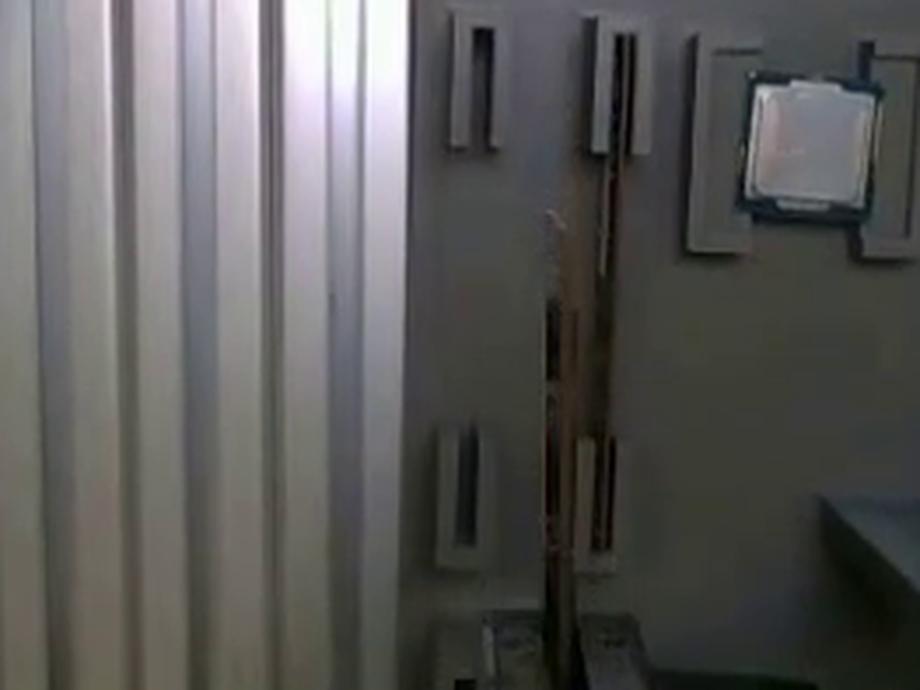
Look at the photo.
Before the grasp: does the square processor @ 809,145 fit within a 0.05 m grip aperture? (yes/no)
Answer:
Yes
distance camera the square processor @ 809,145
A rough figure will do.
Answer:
0.36 m
